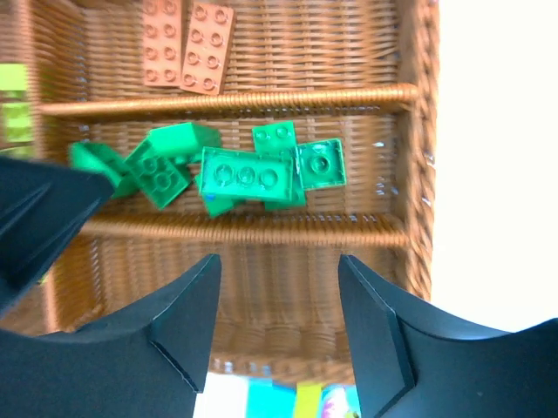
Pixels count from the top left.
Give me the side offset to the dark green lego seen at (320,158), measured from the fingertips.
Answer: right: 2.9cm
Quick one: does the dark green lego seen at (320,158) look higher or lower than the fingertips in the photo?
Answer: higher
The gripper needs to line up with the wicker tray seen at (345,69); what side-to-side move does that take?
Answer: right: 4.9cm
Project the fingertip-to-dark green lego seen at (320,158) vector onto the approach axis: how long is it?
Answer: 10.9cm
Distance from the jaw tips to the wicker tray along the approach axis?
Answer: 16.6cm
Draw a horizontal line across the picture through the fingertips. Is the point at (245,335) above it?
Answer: no
